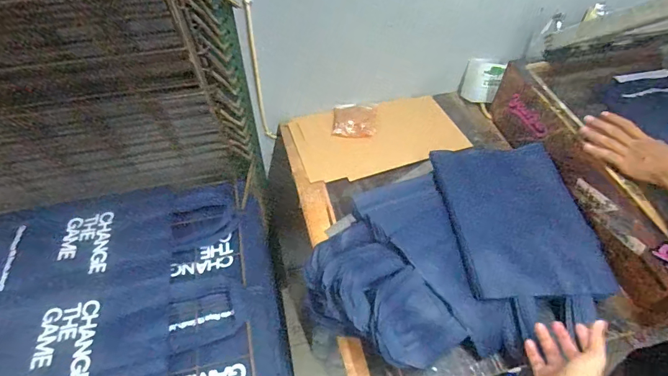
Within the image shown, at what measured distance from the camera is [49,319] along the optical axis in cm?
69.4

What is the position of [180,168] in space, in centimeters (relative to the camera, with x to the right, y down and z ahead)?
(-33.8, -4.3, 87.6)

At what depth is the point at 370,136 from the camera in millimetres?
967

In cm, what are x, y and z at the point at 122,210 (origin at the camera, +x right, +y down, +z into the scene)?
(-45.6, 4.9, 85.7)

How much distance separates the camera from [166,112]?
0.768 metres

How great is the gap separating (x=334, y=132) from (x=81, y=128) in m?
0.531

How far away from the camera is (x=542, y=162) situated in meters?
0.868

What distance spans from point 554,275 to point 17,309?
0.936 metres

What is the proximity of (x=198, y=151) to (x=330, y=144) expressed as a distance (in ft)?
1.004

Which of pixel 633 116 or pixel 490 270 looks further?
pixel 633 116

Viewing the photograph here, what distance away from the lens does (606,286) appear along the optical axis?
67.7cm

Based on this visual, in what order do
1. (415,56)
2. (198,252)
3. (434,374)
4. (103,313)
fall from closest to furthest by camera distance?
(434,374), (103,313), (198,252), (415,56)

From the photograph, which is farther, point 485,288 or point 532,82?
point 532,82

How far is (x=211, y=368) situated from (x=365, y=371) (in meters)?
0.253

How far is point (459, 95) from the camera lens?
1089 millimetres

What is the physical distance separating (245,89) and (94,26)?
0.948 feet

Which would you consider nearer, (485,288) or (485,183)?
(485,288)

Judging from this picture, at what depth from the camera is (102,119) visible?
0.743 meters

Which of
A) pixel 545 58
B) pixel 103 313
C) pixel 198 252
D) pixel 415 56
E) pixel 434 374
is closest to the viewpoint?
pixel 434 374

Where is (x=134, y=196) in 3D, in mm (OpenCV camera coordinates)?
(-441, 20, 878)

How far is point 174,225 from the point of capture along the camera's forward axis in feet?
2.754

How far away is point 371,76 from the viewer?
1.206 m
